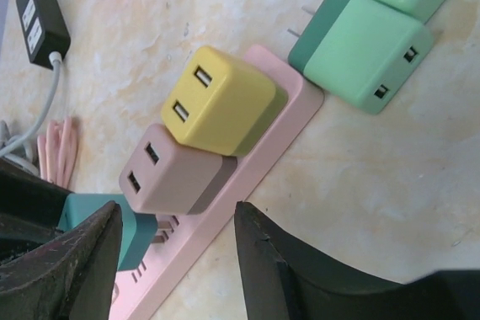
In image coordinates, is the teal plug seen at x=362, y=47 located right or left of the yellow USB plug seen at x=226, y=102?
A) right B) left
=> A
Is 10cm of forward travel too little to carry the fingertips to the point where they line up with the teal plug seen at x=362, y=47?
A) Yes B) No
=> B
To be placed on the teal plug seen at x=362, y=47, does the yellow USB plug seen at x=226, y=102 have to go down or up in the frame?
A) down B) up
=> B
